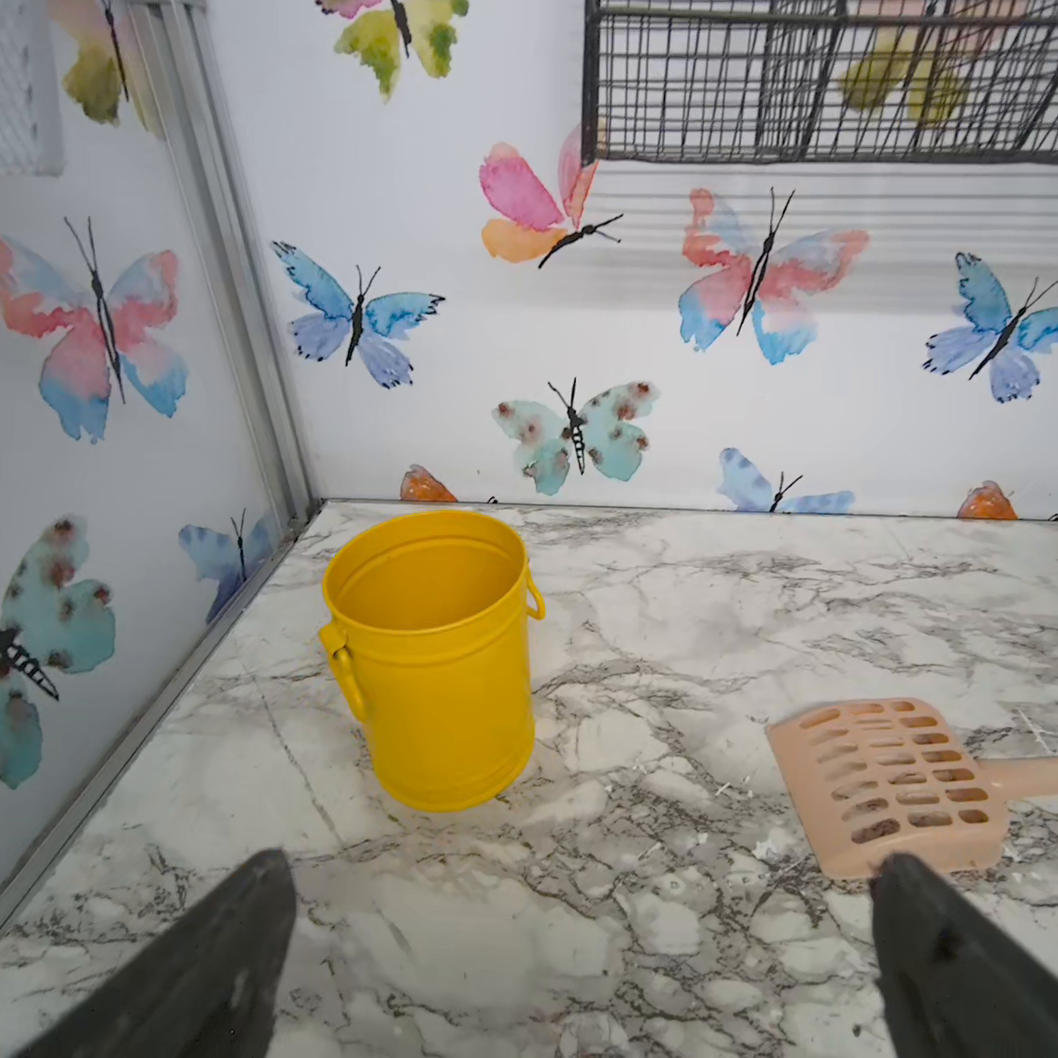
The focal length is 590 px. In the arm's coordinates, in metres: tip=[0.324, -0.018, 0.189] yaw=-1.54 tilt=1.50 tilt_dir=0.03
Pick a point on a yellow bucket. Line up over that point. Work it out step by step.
Yellow bucket: pixel (432, 659)
Going straight down, the gripper lands: below the image
Gap right in the image ~ -0.060 m
Gap up in the image ~ 0.138 m
Image right, in the arm's axes = (cos(yaw), sin(yaw)) = (cos(-1.54), sin(-1.54)) = (0.031, -1.000)
Image up, in the arm's axes = (-sin(yaw), cos(yaw)) = (1.000, 0.031)
Move = gap right * image right + gap up * image up = -0.060 * (0.031, -1.000) + 0.138 * (1.000, 0.031) = (0.136, 0.064) m
Goal = tip + move = (0.324, -0.018) + (0.136, 0.064) = (0.460, 0.046) m
Distance to move = sqrt(0.136**2 + 0.064**2) = 0.150 m
Lined up before moving (within 0.02 m)? 0.150 >= 0.02, so no
